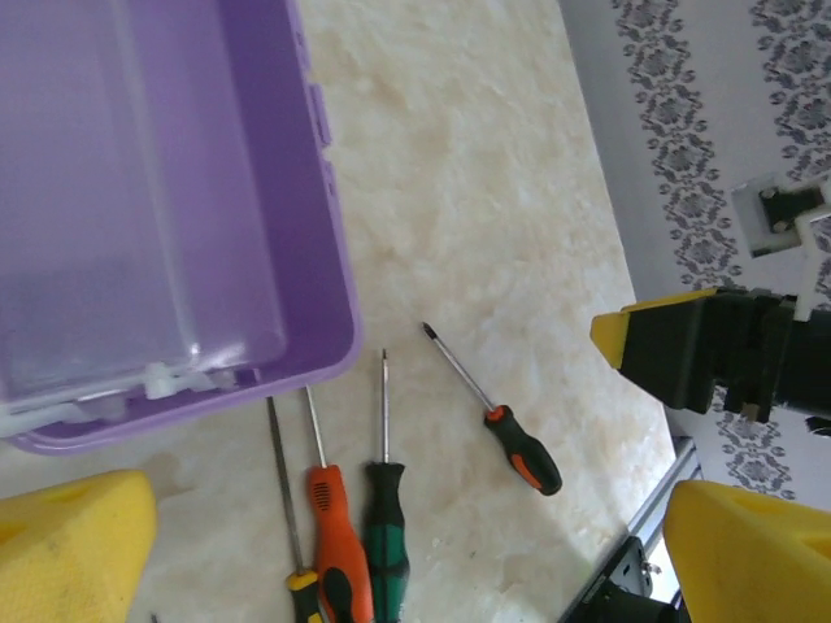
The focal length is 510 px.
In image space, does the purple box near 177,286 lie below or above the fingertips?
In the image, the purple box near 177,286 is above the fingertips.

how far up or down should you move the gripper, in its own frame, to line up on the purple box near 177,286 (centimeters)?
The up/down move of the end effector in its own frame that lines it up with the purple box near 177,286 is 3.6 cm down.

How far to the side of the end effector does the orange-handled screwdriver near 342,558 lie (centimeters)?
In the left-right direction, the orange-handled screwdriver near 342,558 is displaced from the claw by 4.0 cm to the left.

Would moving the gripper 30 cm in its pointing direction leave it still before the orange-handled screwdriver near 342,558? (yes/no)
no

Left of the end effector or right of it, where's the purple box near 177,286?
Aligning the TCP with the purple box near 177,286 requires a shift to the left.

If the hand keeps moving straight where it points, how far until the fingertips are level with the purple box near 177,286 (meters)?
The axial distance from the jaws to the purple box near 177,286 is 0.187 m.

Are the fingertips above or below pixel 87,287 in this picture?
In the picture, the fingertips are below pixel 87,287.

